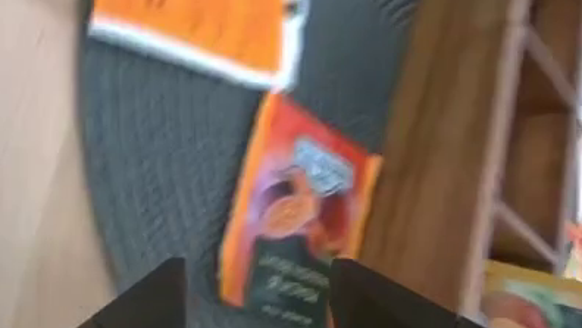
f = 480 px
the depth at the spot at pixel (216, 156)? roughly 154 millimetres
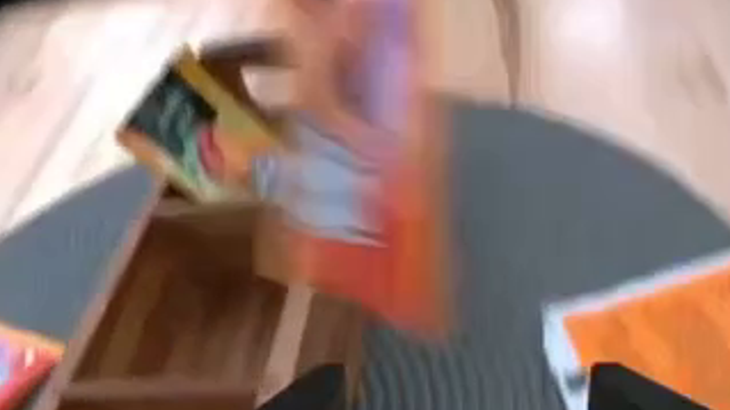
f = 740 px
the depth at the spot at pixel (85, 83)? roughly 477 millimetres
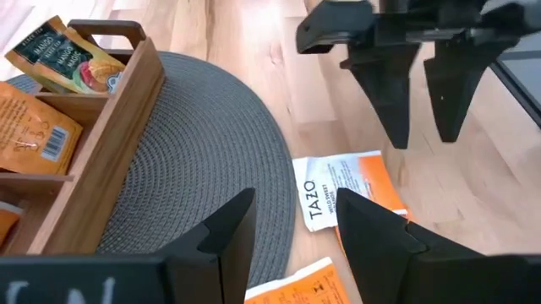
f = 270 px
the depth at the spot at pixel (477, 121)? roughly 279 millimetres
